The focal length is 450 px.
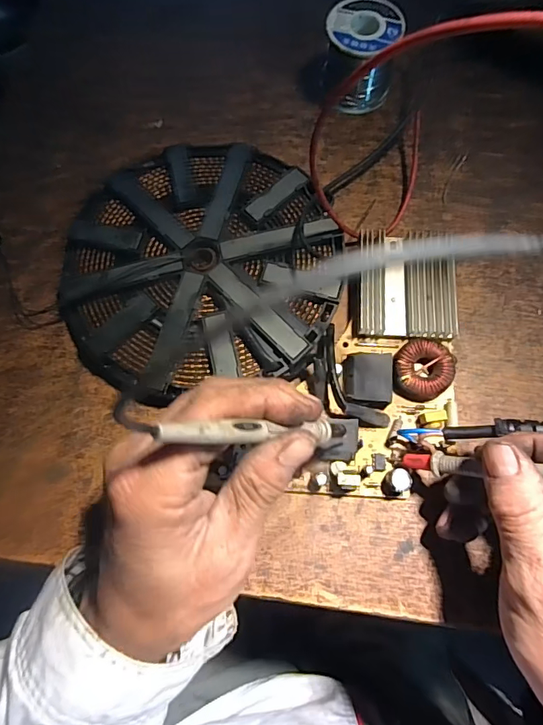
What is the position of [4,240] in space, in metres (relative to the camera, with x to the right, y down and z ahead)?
(-0.186, -0.085, 0.312)

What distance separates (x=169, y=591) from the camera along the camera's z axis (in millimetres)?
180

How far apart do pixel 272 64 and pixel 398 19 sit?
10.3cm

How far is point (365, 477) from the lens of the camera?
263 mm

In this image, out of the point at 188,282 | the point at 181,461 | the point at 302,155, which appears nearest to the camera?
the point at 181,461

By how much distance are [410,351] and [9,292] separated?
0.27 meters

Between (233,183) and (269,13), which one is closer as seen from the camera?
(233,183)

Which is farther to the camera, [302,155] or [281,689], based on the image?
[281,689]

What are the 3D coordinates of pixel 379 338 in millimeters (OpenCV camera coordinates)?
(68, -15, 284)

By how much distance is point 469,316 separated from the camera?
0.964 feet

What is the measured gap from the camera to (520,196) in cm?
31.8

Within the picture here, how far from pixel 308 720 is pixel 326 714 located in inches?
0.69

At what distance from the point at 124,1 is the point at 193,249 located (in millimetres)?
227

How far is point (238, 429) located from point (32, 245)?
23.6 cm

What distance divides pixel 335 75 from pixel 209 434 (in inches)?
12.11

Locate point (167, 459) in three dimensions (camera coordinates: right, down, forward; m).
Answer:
(-0.040, 0.037, 0.171)

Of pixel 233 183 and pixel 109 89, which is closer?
pixel 233 183

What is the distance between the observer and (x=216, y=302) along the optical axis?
0.29 m

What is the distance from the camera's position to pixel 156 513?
0.17 meters

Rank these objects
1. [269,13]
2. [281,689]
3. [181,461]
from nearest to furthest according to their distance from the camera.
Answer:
1. [181,461]
2. [269,13]
3. [281,689]

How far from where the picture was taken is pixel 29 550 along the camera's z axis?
263 mm

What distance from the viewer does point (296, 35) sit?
362 millimetres

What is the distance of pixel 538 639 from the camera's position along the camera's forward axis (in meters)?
0.19
